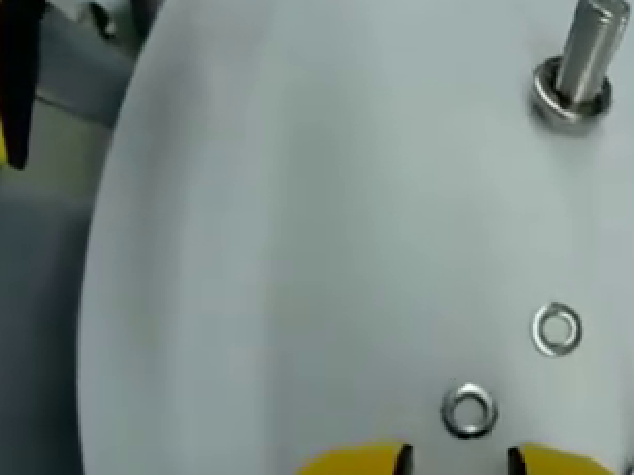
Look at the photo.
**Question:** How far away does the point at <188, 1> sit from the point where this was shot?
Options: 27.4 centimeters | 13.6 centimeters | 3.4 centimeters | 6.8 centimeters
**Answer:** 27.4 centimeters

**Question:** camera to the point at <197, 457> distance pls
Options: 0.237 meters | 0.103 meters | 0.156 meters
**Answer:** 0.156 meters

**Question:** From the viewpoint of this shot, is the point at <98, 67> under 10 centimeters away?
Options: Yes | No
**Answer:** No

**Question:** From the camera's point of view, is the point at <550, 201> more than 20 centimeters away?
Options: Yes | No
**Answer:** No

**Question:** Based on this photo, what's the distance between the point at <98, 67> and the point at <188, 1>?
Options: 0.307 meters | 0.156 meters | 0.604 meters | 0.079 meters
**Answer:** 0.079 meters

